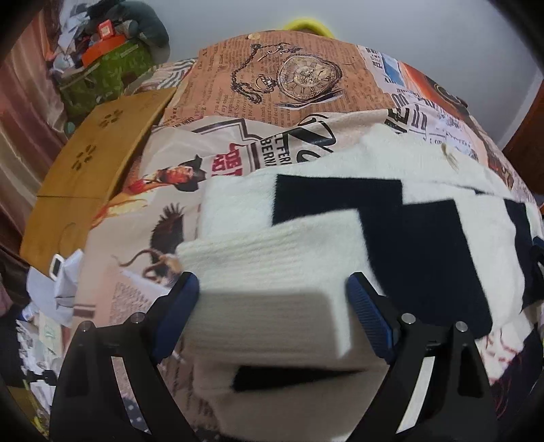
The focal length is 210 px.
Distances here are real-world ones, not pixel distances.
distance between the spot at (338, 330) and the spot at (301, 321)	2.1 cm.
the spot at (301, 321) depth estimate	9.9 cm.
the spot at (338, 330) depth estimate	9.5 cm.
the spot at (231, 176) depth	16.1 cm.
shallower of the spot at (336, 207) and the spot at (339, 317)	The spot at (339, 317).
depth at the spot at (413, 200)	13.7 cm.
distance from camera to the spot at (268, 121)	30.7 cm.
